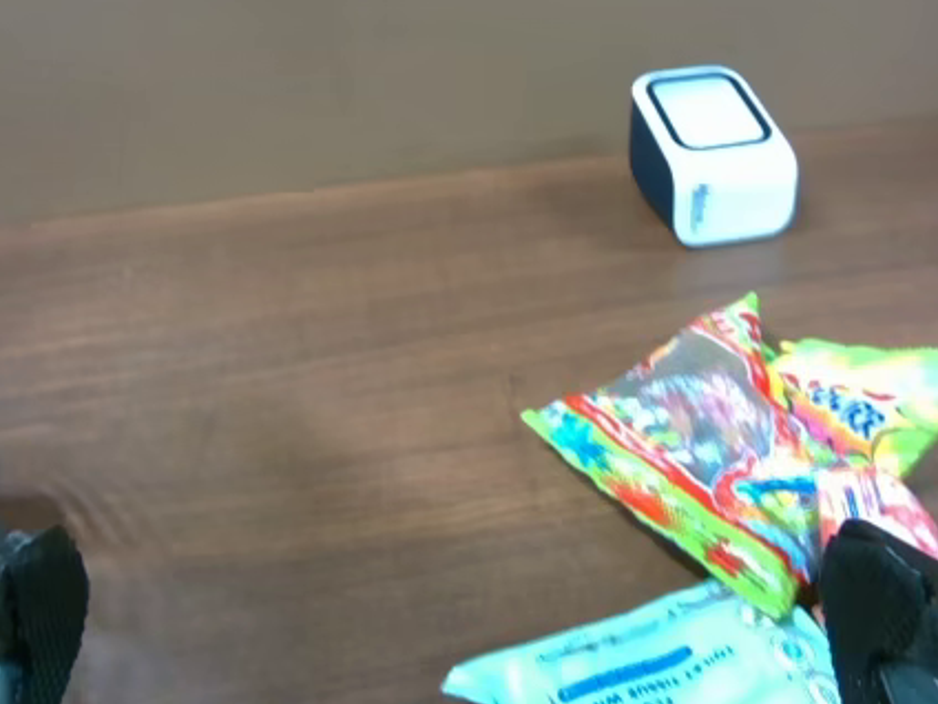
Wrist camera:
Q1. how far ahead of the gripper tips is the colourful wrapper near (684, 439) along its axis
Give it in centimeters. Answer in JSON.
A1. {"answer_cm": 19.4}

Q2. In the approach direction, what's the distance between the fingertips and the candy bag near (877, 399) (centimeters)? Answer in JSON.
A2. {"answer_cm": 20.0}

